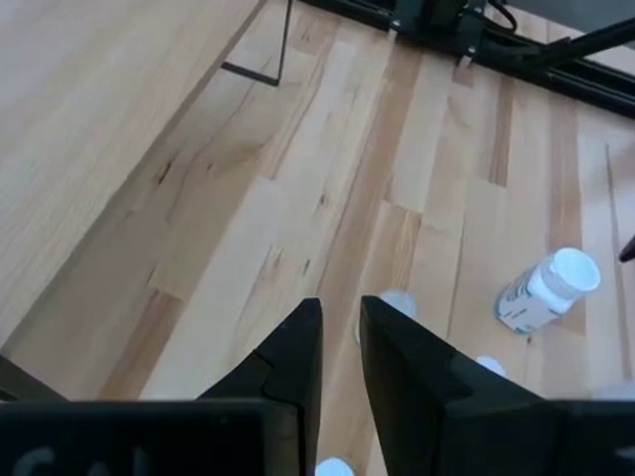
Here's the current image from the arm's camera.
(1) So how far away from us is the point at (84,122) in this picture? Round it.
Solution: 24cm.
(2) What's the distance between the point at (455,62) and the point at (328,177)? Round it.
Solution: 30cm.
(3) Say which is more distant from the camera: the point at (266,365) or the point at (455,62).
Solution: The point at (455,62).
(4) what depth is the point at (328,177) at
Round it.
Solution: 45cm.
(5) Is the point at (123,128) nearer the camera than the point at (258,97) is? Yes or no?
Solution: Yes.
(6) How far away from the viewer does the point at (541,122) sit? Round it.
Solution: 57cm.
(7) Estimate the distance that separates the point at (84,122) and the point at (258,97). Round it.
Solution: 28cm.
